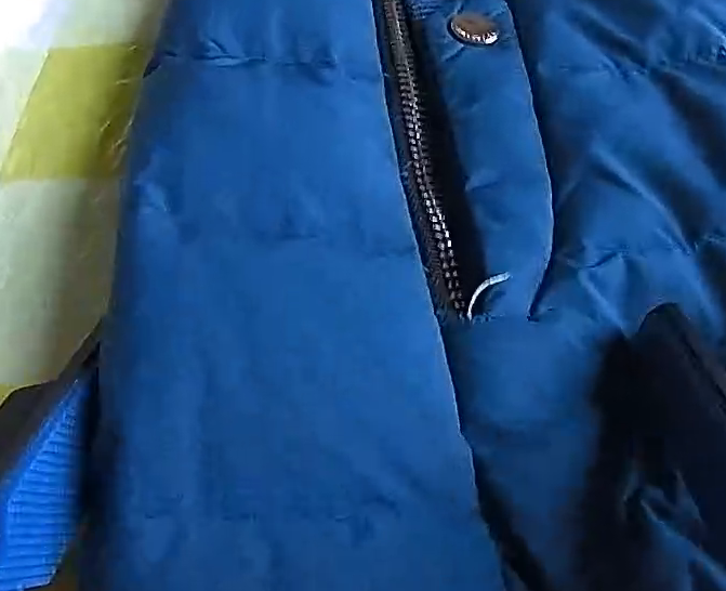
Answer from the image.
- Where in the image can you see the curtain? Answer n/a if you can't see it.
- n/a
